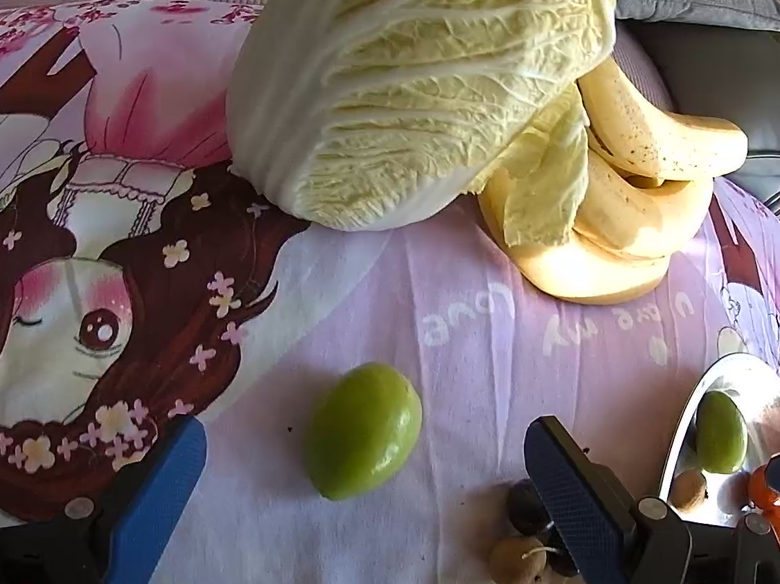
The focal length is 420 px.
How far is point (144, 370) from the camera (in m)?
0.159
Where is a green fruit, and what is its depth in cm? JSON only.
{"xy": [362, 432], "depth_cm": 14.1}
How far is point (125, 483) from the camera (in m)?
0.077
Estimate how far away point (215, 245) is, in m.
0.184
